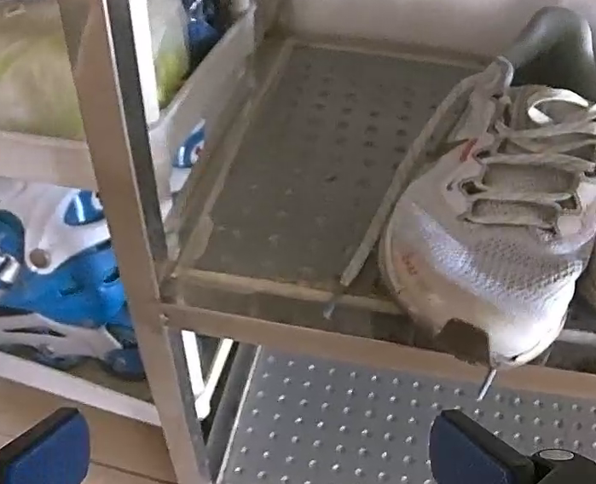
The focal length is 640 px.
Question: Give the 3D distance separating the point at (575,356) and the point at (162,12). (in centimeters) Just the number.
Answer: 31.0

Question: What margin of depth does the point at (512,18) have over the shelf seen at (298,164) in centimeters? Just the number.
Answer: 8.4

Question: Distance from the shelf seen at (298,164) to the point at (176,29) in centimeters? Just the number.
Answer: 12.0

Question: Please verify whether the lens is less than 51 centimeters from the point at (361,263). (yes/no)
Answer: yes

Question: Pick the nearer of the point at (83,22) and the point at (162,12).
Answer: point at (83,22)

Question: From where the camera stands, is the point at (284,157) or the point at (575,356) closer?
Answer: point at (575,356)

